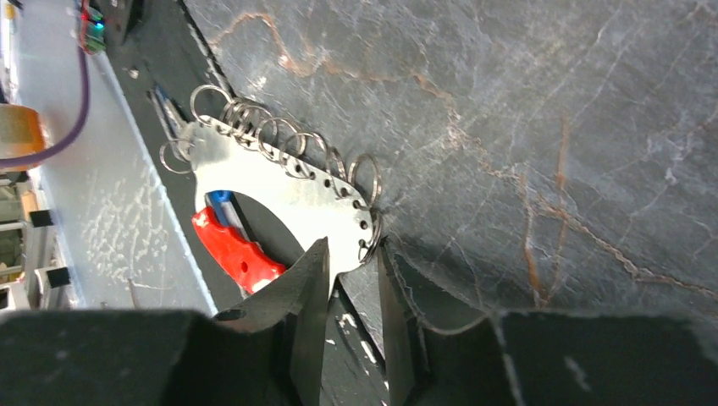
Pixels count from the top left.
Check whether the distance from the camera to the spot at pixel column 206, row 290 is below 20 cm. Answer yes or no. no
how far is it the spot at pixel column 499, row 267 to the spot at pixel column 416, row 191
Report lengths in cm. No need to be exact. roughly 4 cm
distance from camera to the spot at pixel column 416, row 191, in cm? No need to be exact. roughly 14 cm
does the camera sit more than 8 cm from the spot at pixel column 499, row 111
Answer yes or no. yes
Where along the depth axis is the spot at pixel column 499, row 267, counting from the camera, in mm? roughly 126 mm
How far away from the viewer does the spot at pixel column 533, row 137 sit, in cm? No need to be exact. roughly 11 cm
